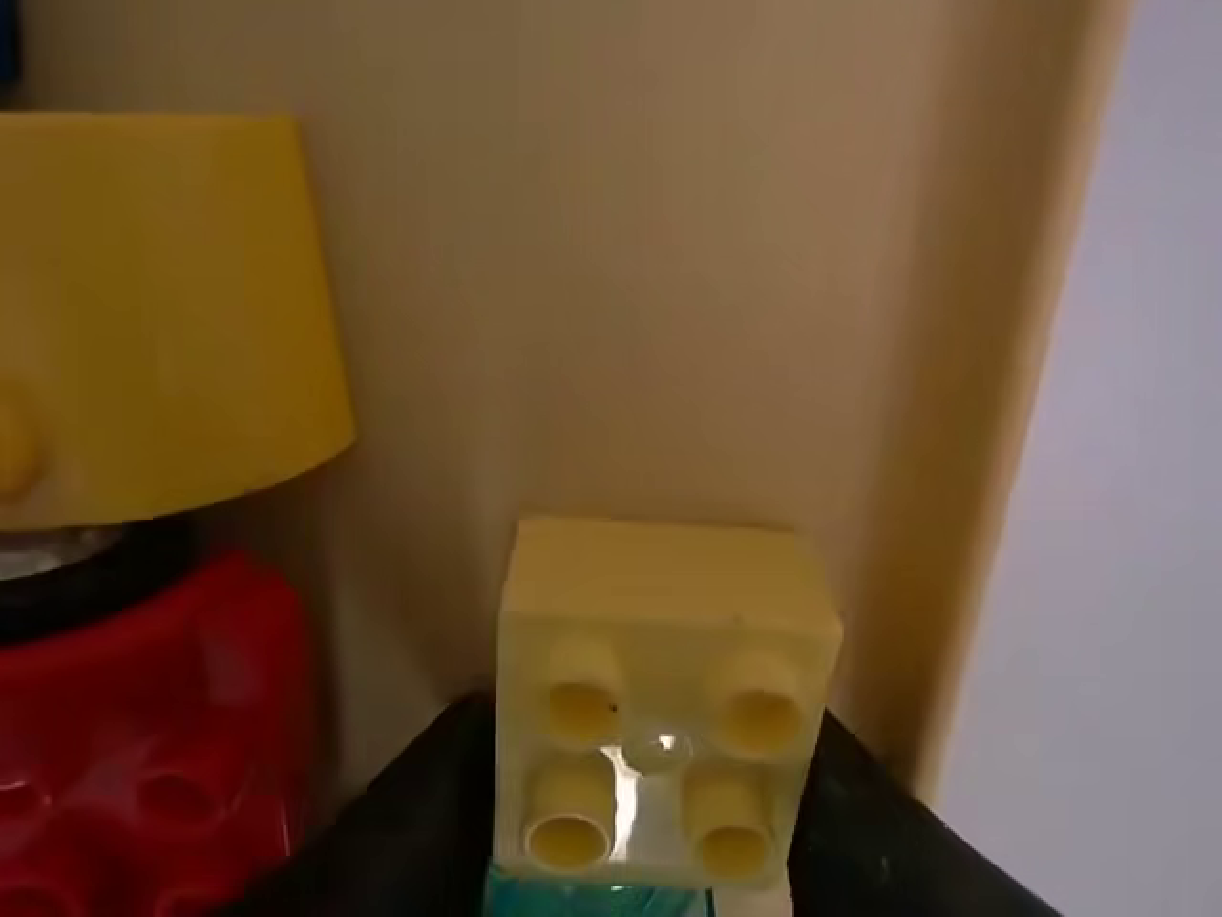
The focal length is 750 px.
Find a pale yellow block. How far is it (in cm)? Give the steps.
Location: (659, 660)
Opposite edges: (497, 715), (818, 733)
Size in the image = √((818 - 497)² + (733 - 715)²) = 322 px
Physical size ≈ 3.2 cm
Depth = focal length · physical size / size in the image = 750 · 3.2 / 322 = 7.5 cm
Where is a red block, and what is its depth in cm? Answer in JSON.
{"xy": [161, 736], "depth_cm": 6.7}
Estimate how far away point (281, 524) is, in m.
0.085
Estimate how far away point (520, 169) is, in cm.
7.0
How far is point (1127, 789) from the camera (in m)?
0.103
